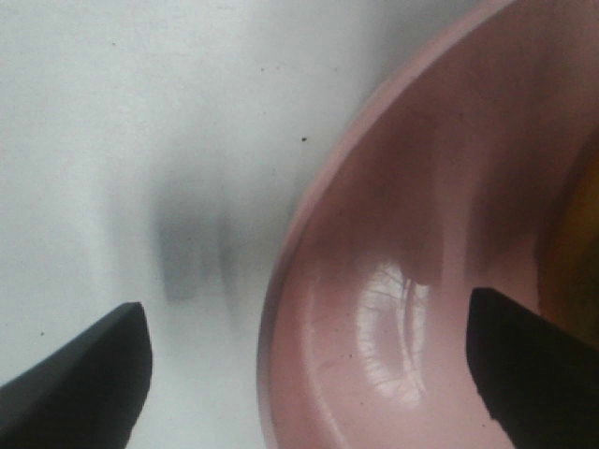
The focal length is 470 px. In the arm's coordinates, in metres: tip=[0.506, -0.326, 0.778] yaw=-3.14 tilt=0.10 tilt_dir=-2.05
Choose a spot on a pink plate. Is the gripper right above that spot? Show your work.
Pink plate: pixel (375, 310)
Where the gripper would land: (297, 302)
Offset right in the picture ~ 0.023 m
Offset up in the picture ~ -0.004 m
Picture right, in the arm's axes = (cos(yaw), sin(yaw)) = (cos(-3.14), sin(-3.14)) = (-1.000, -0.002)
Picture up, in the arm's axes = (-sin(yaw), cos(yaw)) = (0.002, -1.000)
Move = offset right * picture right + offset up * picture up = 0.023 * (-1.000, -0.002) + (-0.004) * (0.002, -1.000) = (-0.023, 0.004) m
New position = tip + move = (0.506, -0.326) + (-0.023, 0.004) = (0.483, -0.322) m
Length of the move = sqrt((-0.023)**2 + 0.004**2) = 0.023 m
Lined up (within 0.02 m)? 0.023 >= 0.02, so no
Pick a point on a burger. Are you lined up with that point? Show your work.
Burger: pixel (577, 242)
Where the gripper would land: (297, 302)
Offset right in the picture ~ 0.074 m
Offset up in the picture ~ 0.020 m
Picture right, in the arm's axes = (cos(yaw), sin(yaw)) = (cos(-3.14), sin(-3.14)) = (-1.000, -0.002)
Picture up, in the arm's axes = (-sin(yaw), cos(yaw)) = (0.002, -1.000)
Move = offset right * picture right + offset up * picture up = 0.074 * (-1.000, -0.002) + 0.020 * (0.002, -1.000) = (-0.074, -0.020) m
New position = tip + move = (0.506, -0.326) + (-0.074, -0.020) = (0.432, -0.346) m
Length of the move = sqrt((-0.074)**2 + (-0.020)**2) = 0.077 m
Lined up (within 0.02 m)? 0.077 >= 0.02, so no
